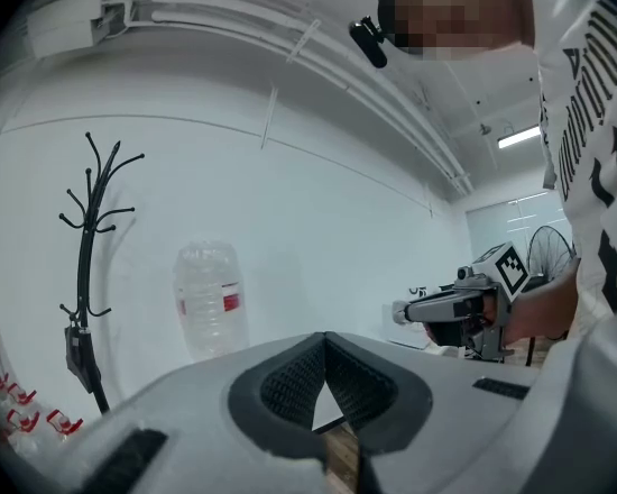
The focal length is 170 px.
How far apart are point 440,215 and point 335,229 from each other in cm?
240.0

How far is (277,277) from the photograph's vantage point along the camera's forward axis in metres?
0.982

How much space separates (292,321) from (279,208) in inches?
27.88

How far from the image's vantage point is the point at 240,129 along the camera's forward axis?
0.999 metres

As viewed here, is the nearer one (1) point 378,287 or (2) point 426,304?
(2) point 426,304

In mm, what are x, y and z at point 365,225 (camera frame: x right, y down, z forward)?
(489, -193, 1411)

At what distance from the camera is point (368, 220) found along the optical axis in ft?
4.727

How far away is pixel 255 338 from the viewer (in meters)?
0.860

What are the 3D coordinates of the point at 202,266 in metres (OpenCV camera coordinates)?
(-0.385, 0.069, 0.565)

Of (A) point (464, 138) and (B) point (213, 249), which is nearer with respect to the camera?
(B) point (213, 249)

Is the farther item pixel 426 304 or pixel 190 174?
pixel 190 174

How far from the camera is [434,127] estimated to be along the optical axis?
165.5 centimetres

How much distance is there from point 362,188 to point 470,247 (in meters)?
3.046

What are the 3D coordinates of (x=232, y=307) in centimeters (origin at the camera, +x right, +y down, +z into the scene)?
(-30.4, 23.7, 62.9)

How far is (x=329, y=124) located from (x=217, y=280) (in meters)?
1.621

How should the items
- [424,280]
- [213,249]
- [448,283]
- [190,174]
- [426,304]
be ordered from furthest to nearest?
[448,283]
[424,280]
[190,174]
[213,249]
[426,304]

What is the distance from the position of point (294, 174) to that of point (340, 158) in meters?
0.532

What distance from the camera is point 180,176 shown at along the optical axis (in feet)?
2.610

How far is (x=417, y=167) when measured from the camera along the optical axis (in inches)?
87.60

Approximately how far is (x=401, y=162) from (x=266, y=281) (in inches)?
87.98

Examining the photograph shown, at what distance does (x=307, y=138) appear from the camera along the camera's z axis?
1260mm

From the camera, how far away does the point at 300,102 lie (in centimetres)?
128.0

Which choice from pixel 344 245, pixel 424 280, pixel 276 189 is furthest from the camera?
pixel 424 280
